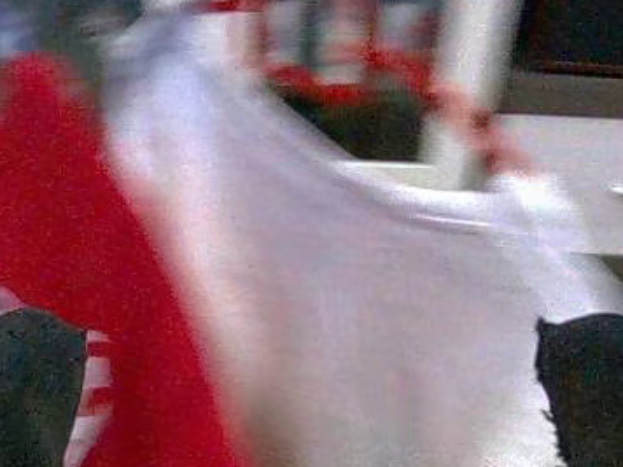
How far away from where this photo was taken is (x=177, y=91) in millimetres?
384

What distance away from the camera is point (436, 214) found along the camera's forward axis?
30.5cm

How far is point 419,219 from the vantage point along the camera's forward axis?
0.313 meters

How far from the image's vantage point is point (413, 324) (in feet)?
1.082

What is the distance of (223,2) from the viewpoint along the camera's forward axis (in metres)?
0.370

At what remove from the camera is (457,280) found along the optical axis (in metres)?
0.308

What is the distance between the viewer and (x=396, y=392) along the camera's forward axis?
0.345m

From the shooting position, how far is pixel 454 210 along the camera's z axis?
298mm

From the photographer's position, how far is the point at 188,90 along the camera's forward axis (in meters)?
0.382
